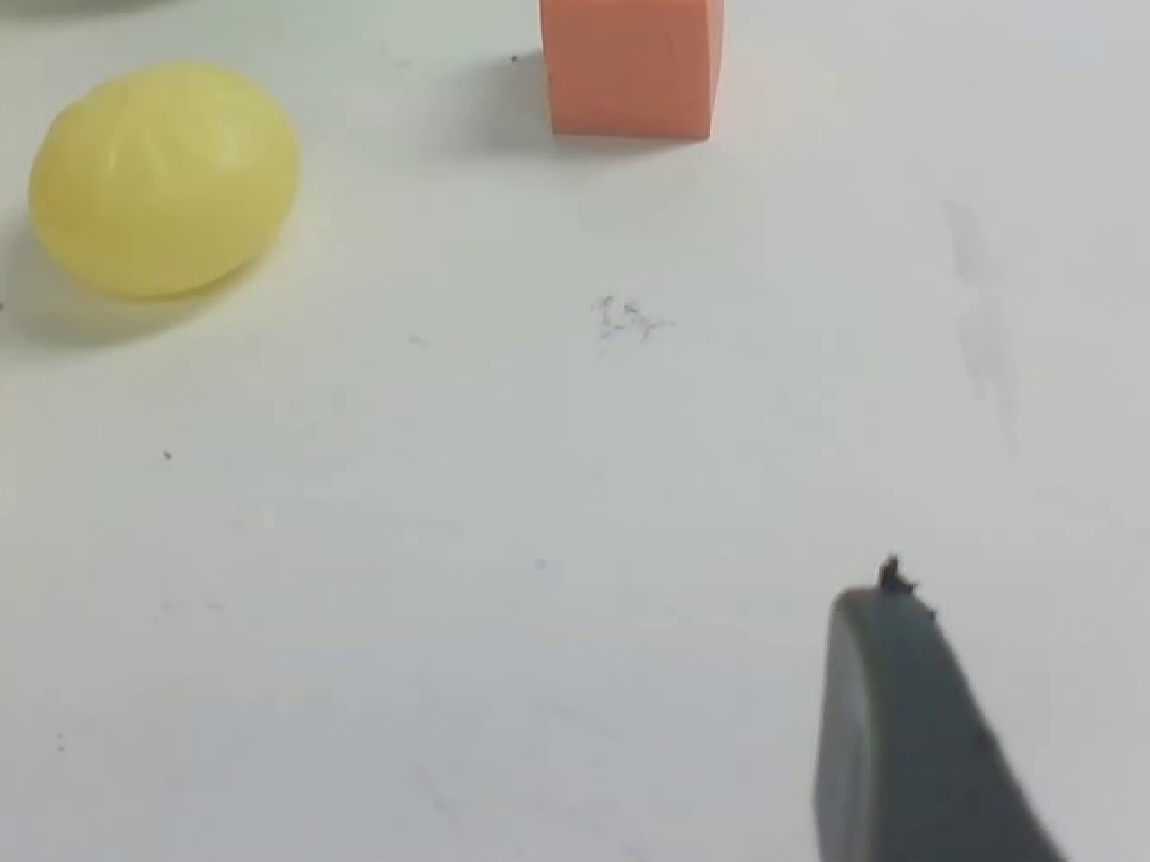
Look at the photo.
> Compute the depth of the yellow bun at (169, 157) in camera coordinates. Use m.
0.305
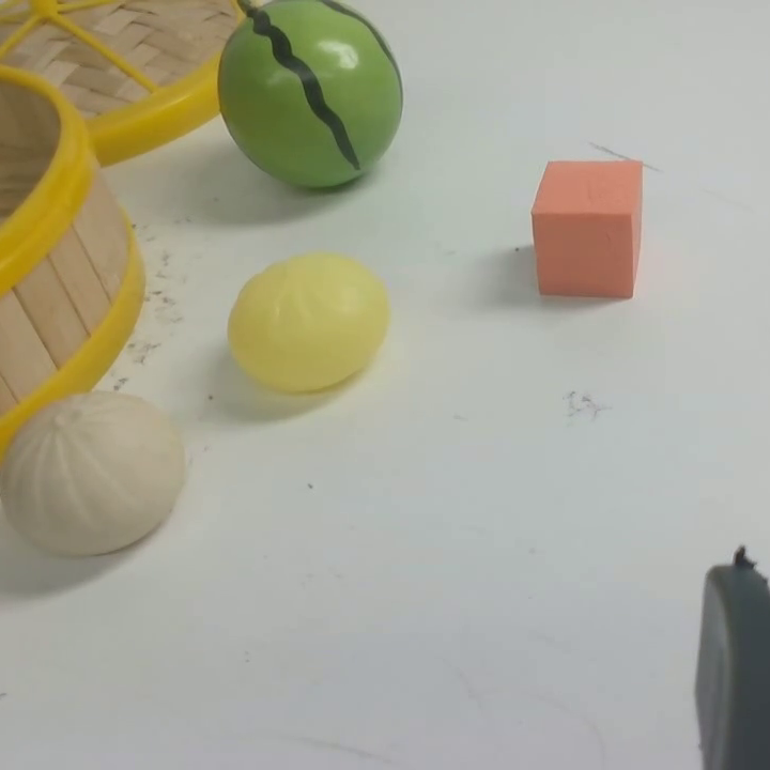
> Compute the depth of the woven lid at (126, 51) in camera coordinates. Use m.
0.491
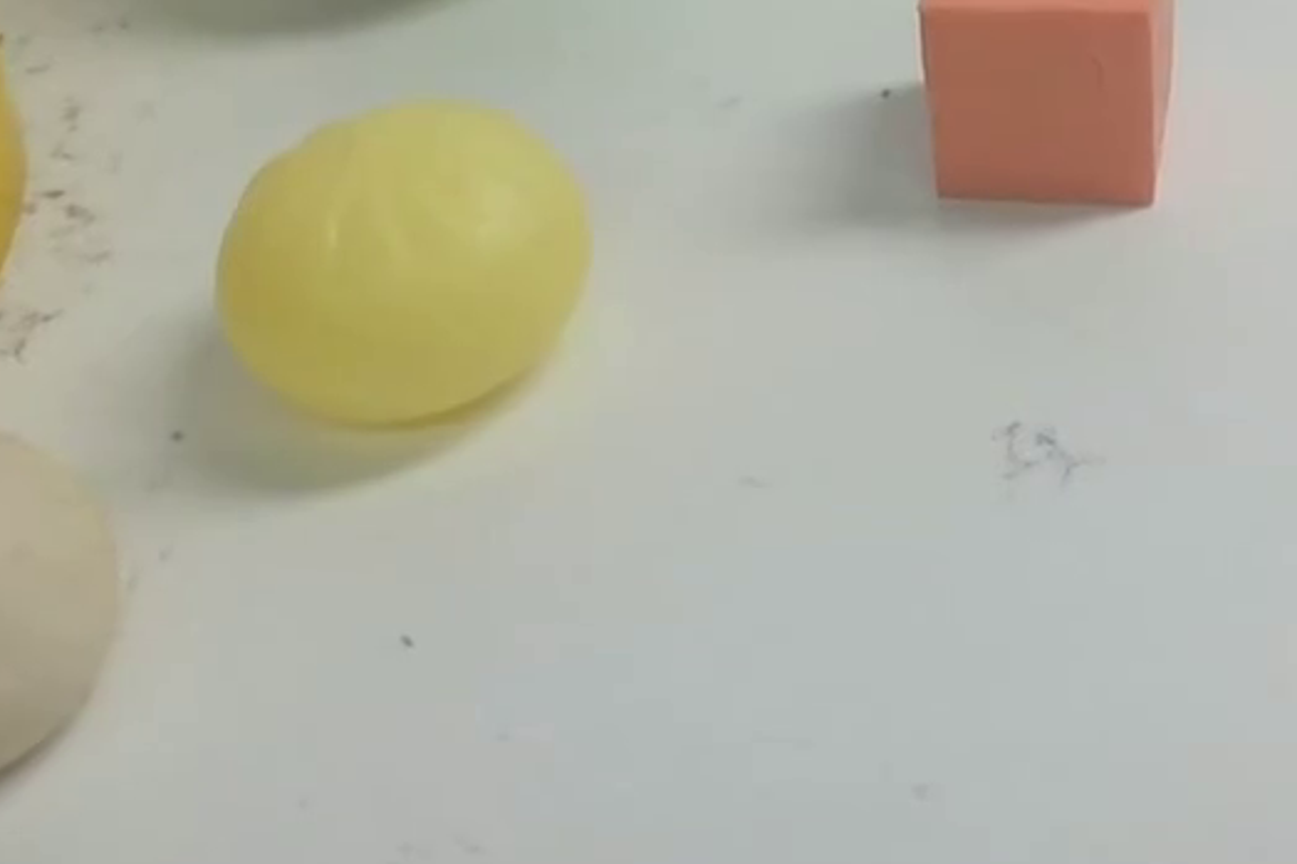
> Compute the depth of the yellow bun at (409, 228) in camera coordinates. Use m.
0.305
